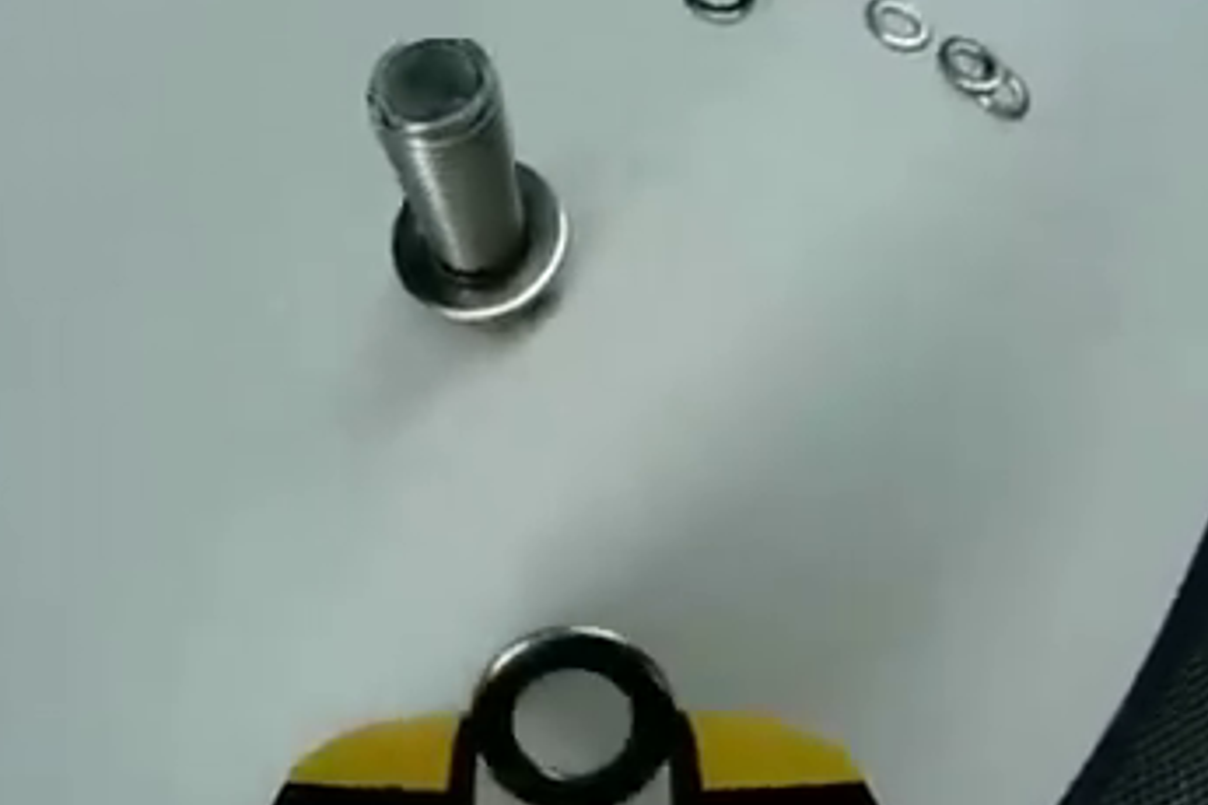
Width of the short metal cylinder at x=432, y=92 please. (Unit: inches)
About 0.7 inches, judging by the image.

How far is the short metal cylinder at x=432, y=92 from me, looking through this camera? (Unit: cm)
Somewhere near 10.2 centimeters.

